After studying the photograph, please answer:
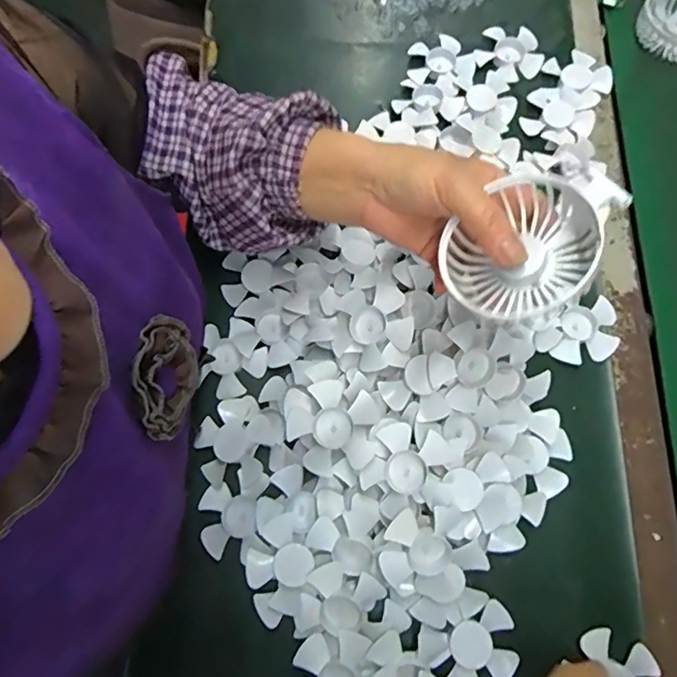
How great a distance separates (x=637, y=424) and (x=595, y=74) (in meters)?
0.367

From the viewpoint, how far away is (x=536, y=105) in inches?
21.24

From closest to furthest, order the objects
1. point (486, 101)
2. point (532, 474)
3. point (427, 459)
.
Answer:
1. point (427, 459)
2. point (532, 474)
3. point (486, 101)

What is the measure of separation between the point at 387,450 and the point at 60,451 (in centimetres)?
24.4

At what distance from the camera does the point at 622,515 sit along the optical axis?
0.420 m

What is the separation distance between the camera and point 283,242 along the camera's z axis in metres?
0.374

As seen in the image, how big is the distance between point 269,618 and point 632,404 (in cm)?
35.2

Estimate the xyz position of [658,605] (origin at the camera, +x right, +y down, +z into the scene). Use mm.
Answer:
(252, 211, 414)

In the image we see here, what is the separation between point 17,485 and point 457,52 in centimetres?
57.1

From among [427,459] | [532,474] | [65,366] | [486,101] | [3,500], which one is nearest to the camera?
[3,500]

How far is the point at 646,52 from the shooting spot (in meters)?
0.585

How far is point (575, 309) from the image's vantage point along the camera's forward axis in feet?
1.549

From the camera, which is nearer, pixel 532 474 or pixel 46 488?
pixel 46 488

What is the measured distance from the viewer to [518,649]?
0.395 m

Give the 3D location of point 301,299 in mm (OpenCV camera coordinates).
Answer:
(-33, -34, 443)

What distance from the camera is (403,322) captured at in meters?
0.408

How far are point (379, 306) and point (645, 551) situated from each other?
292 mm

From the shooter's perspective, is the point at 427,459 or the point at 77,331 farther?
the point at 427,459

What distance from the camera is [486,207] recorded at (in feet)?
0.965

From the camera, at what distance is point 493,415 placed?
0.419 meters

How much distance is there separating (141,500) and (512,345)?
29.1 cm

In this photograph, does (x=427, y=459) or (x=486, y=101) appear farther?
(x=486, y=101)

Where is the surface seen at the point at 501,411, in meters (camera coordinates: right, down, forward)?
(0.131, 0.059, 0.421)
